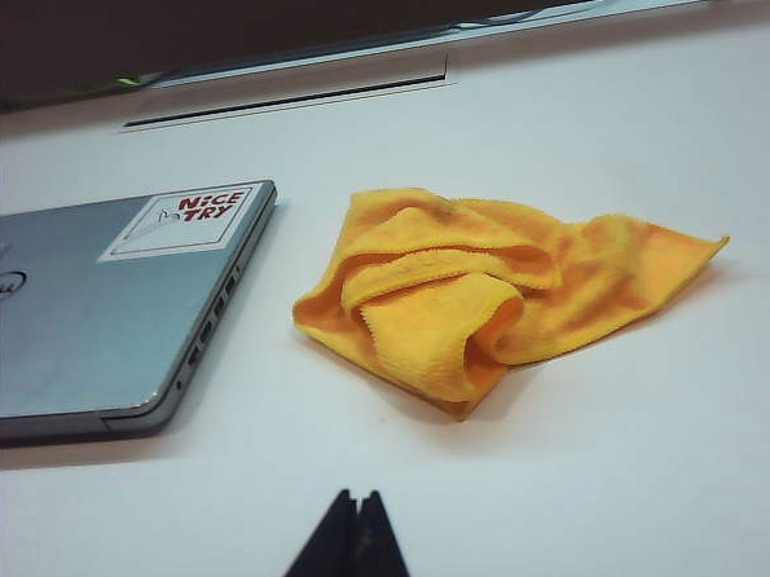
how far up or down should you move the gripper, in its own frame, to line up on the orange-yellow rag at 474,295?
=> The gripper's vertical error to the orange-yellow rag at 474,295, expressed in its own frame, is 6.2 cm down.
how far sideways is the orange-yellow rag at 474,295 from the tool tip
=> The TCP must translate sideways to align with the orange-yellow rag at 474,295, by 3.2 cm right.
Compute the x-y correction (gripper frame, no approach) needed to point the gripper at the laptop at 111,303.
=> The alignment correction needed for the laptop at 111,303 in the end effector's frame is 17.4 cm left and 10.7 cm down.
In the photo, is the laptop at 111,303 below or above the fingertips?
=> In the photo, the laptop at 111,303 is above the fingertips.
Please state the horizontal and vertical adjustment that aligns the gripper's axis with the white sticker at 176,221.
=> Aligning the claw with the white sticker at 176,221 in the gripper frame takes 16.8 cm left and 9.8 cm down.
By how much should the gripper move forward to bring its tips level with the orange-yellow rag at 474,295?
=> The forward offset of the orange-yellow rag at 474,295 from the gripper's fingertips along the tool axis is 16.5 cm.
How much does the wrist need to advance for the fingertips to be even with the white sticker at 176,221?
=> The along-axis distance from the fingertips to the white sticker at 176,221 works out to 31.6 cm.
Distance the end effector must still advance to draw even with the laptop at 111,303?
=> Only counting the approach direction, the laptop at 111,303 is forward of the fingertip plane by 22.4 cm.
